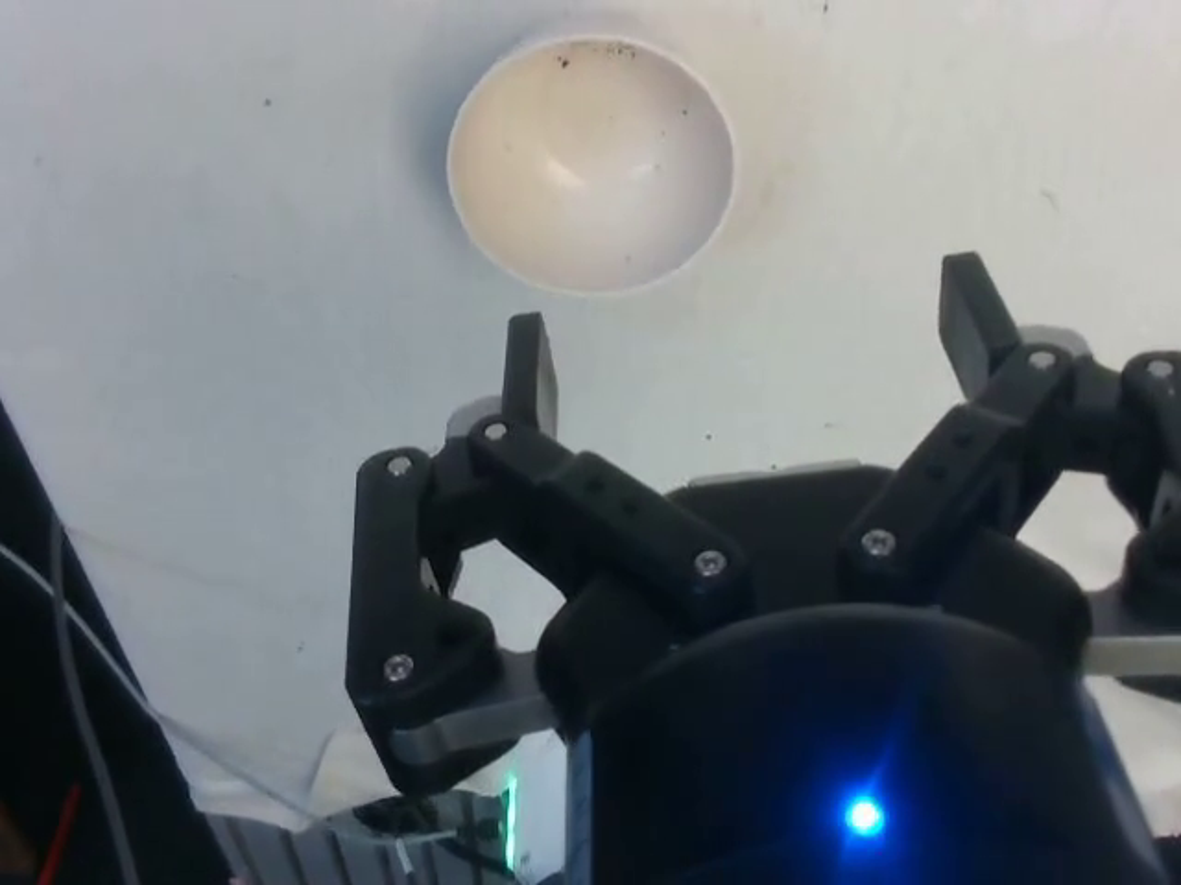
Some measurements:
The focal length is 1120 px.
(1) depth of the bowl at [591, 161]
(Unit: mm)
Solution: around 503 millimetres
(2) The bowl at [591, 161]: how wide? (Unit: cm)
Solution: around 11.6 centimetres
